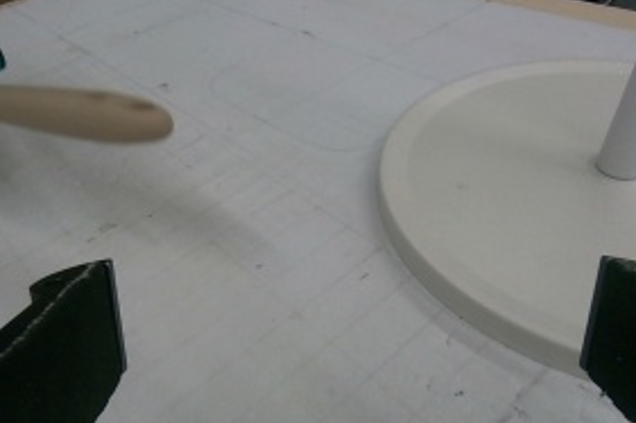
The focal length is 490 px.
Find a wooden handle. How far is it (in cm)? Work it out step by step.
Location: (109, 116)
Edges: (53, 133), (56, 90)
Size in pixels = √((56 - 53)² + (133 - 90)²) = 43 px
Actual size ≈ 1.7 cm
Depth = focal length · actual size / size in pixels = 490 · 1.7 / 43 = 19.4 cm
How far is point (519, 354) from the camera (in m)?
0.164
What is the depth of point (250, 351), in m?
0.178
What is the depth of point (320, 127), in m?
0.277
